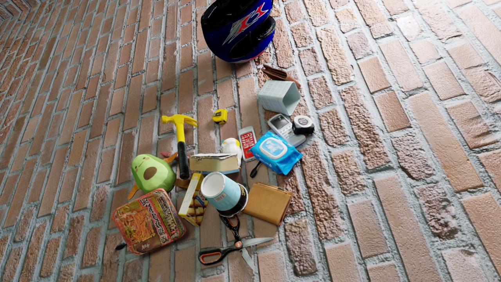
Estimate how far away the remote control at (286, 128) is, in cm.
117.2
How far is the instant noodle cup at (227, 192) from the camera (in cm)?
103.4
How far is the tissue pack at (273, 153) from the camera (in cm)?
111.0
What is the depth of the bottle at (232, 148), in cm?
116.9
